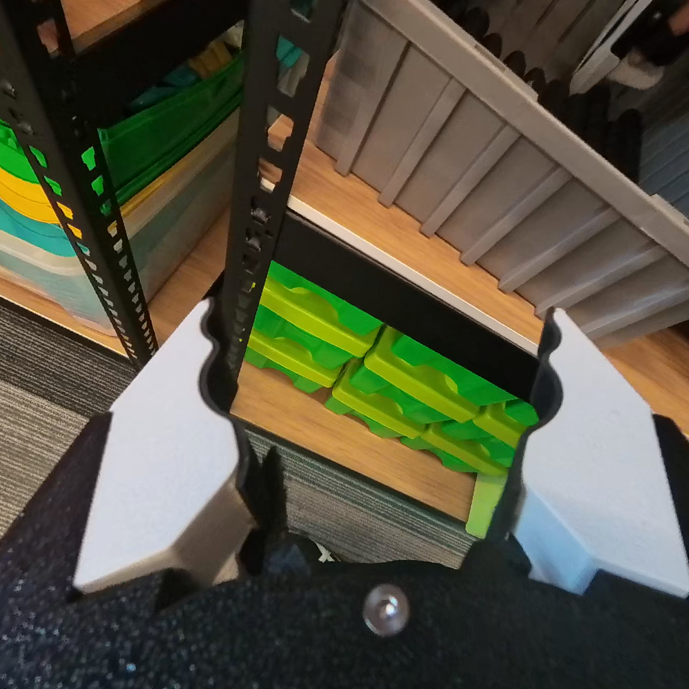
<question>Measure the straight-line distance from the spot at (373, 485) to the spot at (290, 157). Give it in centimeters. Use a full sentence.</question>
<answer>The direct distance between the spot at (373, 485) and the spot at (290, 157) works out to 81.1 centimetres.</answer>
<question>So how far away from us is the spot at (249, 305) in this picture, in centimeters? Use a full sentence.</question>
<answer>The spot at (249, 305) sits 34.3 centimetres from the camera.</answer>
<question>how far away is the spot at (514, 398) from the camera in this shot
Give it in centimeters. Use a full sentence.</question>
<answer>Along the camera's viewing axis, the spot at (514, 398) is 47.0 centimetres out.</answer>
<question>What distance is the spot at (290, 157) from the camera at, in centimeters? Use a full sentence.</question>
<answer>The depth of the spot at (290, 157) is 19.0 centimetres.</answer>
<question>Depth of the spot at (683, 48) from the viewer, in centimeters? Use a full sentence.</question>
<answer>The distance between the lens and the spot at (683, 48) is 27.4 centimetres.</answer>
